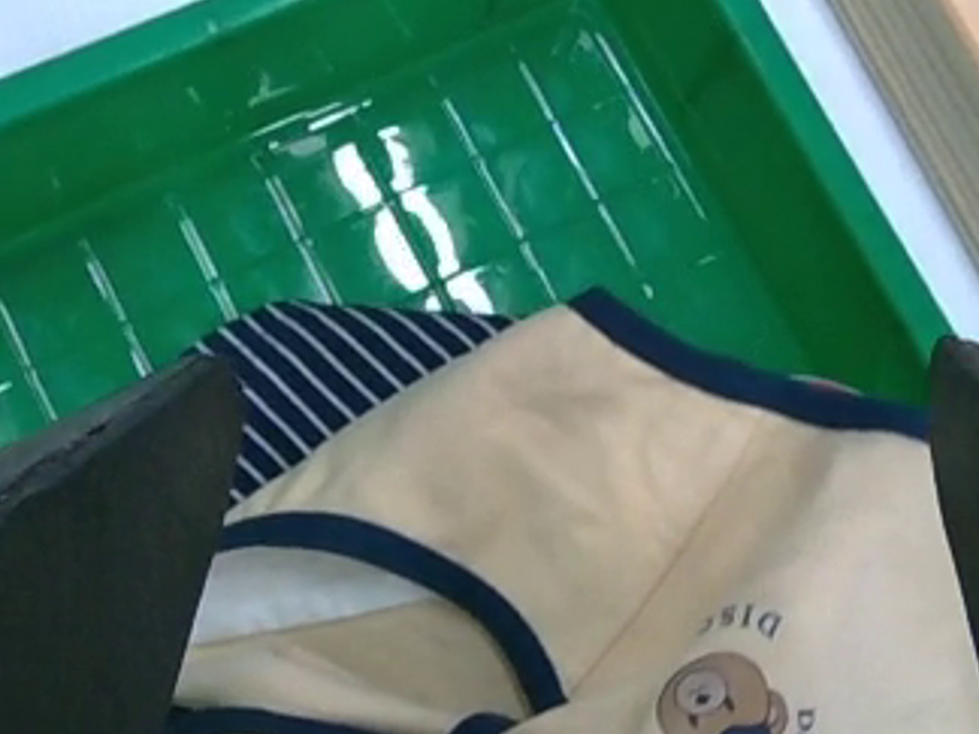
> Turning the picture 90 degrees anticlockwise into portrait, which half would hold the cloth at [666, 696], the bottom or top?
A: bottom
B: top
B
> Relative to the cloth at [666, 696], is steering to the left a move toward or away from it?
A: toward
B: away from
B
